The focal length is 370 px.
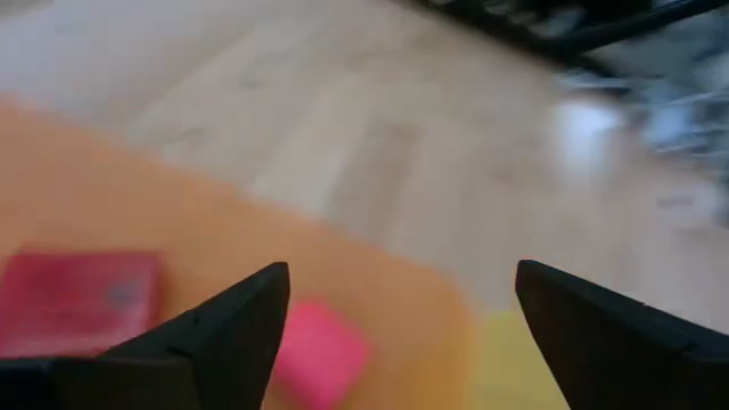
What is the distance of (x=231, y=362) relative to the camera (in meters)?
0.07

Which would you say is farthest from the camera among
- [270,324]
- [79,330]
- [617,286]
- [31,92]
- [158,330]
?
[617,286]

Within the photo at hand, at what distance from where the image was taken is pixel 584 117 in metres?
0.41

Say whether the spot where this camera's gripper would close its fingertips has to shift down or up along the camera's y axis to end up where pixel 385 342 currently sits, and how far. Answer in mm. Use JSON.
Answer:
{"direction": "down", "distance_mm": 49}

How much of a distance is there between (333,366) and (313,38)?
12.59 inches

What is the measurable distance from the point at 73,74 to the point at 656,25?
0.62 meters

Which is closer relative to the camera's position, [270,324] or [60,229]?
[270,324]

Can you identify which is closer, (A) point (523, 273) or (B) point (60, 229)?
(A) point (523, 273)

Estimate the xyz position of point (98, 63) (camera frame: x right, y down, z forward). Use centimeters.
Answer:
(-19.3, -10.5, 26.2)

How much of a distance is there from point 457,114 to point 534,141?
8.1 centimetres

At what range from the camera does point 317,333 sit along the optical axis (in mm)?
150

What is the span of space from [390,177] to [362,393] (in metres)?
0.15

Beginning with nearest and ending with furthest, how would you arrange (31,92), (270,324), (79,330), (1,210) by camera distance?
(270,324) → (79,330) → (1,210) → (31,92)

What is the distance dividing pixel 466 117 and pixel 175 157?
0.818 feet

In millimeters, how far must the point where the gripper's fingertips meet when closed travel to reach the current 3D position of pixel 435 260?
130

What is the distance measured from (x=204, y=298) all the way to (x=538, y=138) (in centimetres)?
32.4

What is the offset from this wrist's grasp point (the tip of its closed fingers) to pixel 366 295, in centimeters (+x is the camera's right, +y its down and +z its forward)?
(-1.1, 2.9, 9.5)

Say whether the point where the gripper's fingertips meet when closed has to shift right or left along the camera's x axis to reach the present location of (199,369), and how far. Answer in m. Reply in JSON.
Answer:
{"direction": "left", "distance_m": 0.038}

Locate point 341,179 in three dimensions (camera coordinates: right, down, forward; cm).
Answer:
(-1.8, -2.1, 25.6)

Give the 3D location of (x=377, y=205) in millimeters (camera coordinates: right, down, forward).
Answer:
(7, -2, 249)

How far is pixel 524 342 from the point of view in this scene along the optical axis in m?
0.16

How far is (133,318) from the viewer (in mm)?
148

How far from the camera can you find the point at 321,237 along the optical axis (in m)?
0.22

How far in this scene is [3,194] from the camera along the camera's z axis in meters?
0.19

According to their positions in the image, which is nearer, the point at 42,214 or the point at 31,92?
the point at 42,214

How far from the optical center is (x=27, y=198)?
0.19 metres

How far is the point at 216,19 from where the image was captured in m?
0.34
